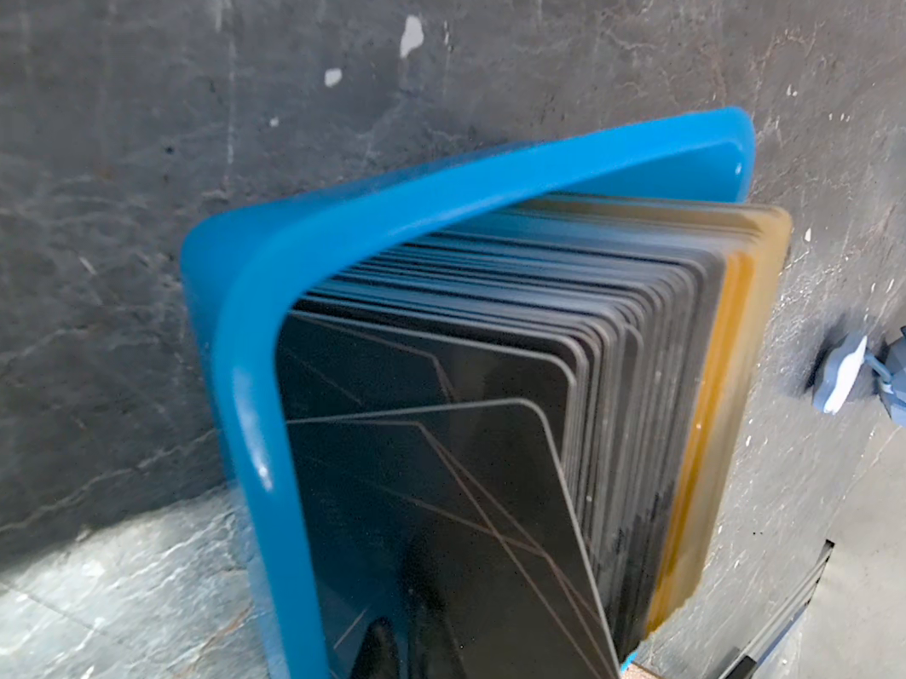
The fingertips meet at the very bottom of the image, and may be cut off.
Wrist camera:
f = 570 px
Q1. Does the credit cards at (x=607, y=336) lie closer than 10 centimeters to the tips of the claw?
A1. Yes.

